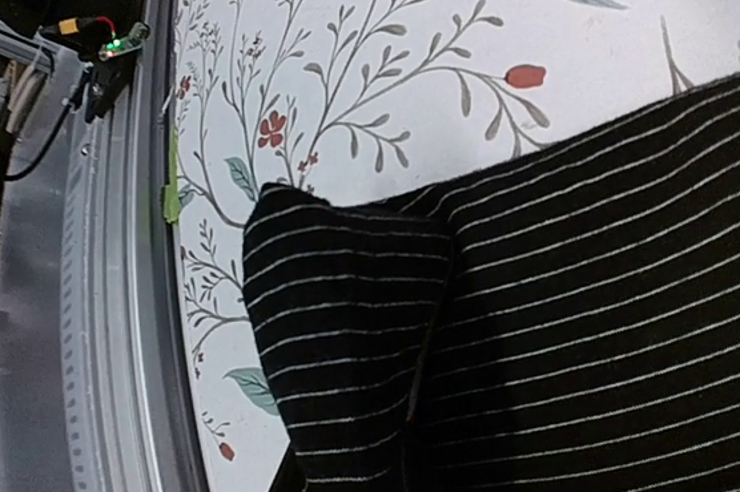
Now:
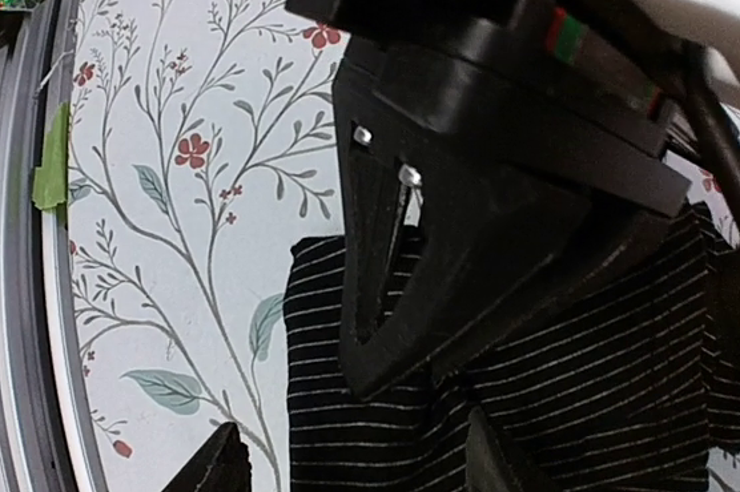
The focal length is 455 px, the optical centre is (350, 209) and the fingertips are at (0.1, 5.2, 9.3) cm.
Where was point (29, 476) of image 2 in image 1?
[160, 476]
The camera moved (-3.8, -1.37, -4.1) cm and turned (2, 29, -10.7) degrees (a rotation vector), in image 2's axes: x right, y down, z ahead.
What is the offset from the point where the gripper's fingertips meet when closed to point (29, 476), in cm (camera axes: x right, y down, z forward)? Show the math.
Same point in image 1: (160, 476)
Lens distortion: too large to triangulate
Depth by eye ≈ 13.7 cm
Right of the camera ≈ -13.7 cm
Down from the camera ≈ 11.4 cm
Offset = (right, down, depth) − fingertips = (-13.7, 11.4, 13.7) − (0.1, 5.2, 9.3) = (-13.8, 6.2, 4.4) cm
Between the fingers? no
